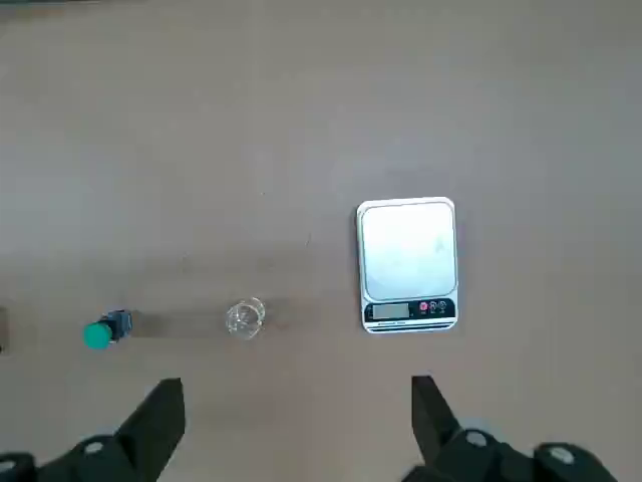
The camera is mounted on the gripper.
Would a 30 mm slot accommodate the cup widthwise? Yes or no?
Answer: no
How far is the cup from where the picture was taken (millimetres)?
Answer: 612
